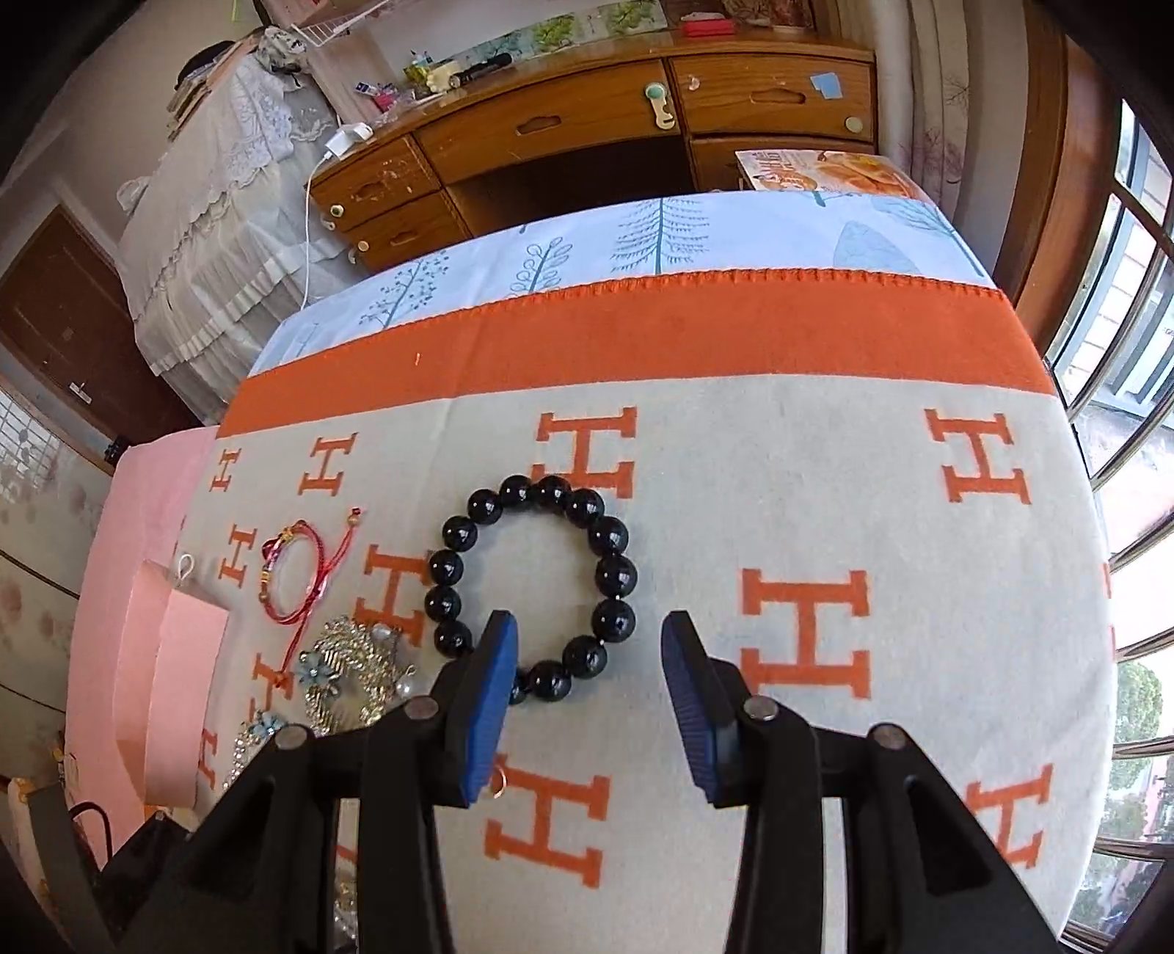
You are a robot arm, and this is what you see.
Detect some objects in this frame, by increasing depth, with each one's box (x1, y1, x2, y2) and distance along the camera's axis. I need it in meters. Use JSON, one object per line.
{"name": "black bead bracelet", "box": [425, 475, 638, 704], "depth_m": 0.145}
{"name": "red string bracelet", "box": [258, 508, 361, 677], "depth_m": 0.225}
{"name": "orange magazine", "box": [736, 150, 930, 202], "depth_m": 0.398}

